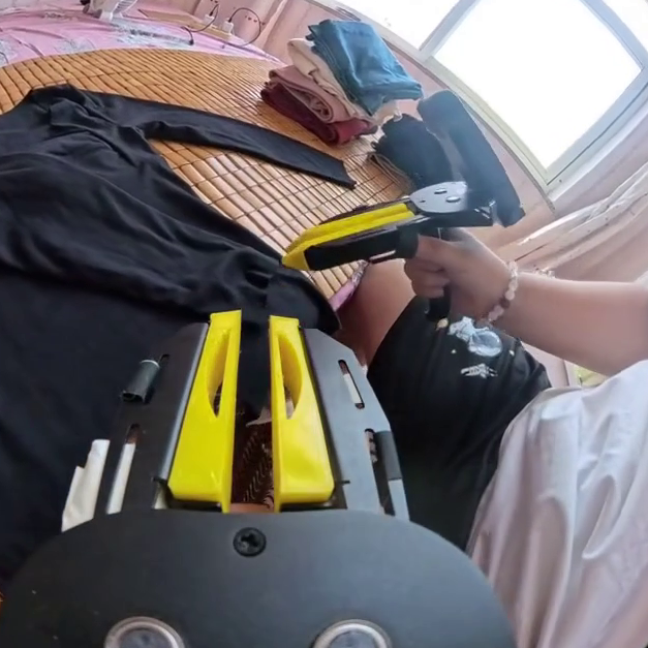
the spot at pixel column 405, row 321 depth value	402 mm.
3D distance between the spot at pixel column 405, row 321 and the spot at pixel column 134, row 78	714 mm.
which nearer the spot at pixel column 3, row 285 vs the spot at pixel column 373, row 166	The spot at pixel column 3, row 285.
